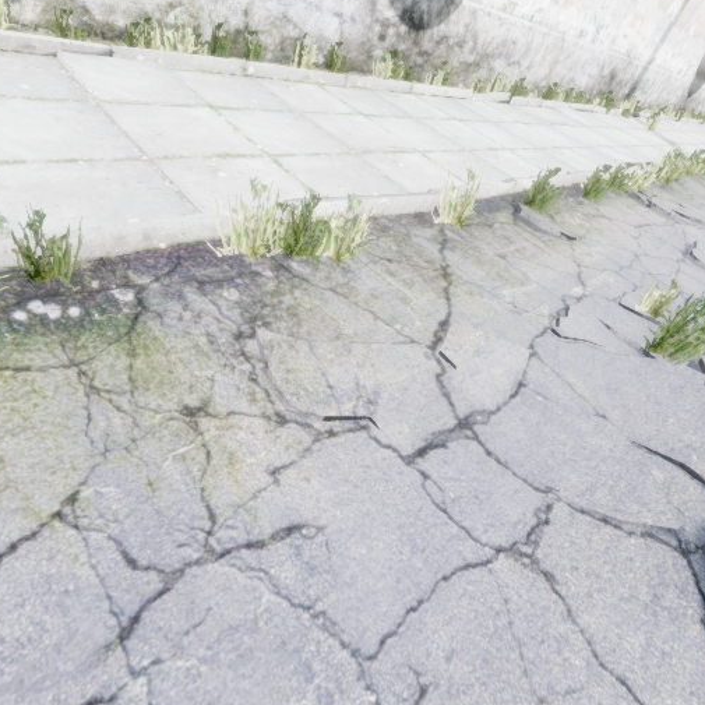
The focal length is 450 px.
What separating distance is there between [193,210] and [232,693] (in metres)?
2.58

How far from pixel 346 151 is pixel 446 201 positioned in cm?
116

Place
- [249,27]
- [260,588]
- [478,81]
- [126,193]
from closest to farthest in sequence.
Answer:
[260,588]
[126,193]
[249,27]
[478,81]

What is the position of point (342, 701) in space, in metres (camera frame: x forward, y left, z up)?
(1.32, 0.02, -0.99)

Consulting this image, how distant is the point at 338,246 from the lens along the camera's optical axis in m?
2.85

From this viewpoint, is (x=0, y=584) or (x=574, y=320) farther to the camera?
(x=574, y=320)

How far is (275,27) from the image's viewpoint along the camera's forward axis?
5810 mm

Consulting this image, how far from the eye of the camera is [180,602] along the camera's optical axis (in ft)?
4.59

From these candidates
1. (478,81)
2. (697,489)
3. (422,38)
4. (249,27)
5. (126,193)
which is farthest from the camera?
(478,81)

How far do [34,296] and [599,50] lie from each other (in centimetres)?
1425

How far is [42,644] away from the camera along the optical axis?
127 centimetres

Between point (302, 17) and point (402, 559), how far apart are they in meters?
6.85

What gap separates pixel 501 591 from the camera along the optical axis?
5.40ft

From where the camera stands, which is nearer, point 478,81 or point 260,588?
point 260,588

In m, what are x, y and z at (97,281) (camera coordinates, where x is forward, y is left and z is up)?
(2.26, 1.24, 0.35)

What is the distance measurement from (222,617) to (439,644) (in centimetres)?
69

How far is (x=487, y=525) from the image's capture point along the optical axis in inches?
71.8

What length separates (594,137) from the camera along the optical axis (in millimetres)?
8879

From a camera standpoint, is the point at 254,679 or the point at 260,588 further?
the point at 260,588

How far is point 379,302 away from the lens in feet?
8.98

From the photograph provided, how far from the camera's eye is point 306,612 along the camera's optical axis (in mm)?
1455

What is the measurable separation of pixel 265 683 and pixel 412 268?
2.47m

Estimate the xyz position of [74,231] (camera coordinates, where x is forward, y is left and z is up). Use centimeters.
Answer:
(227, 135, 60)
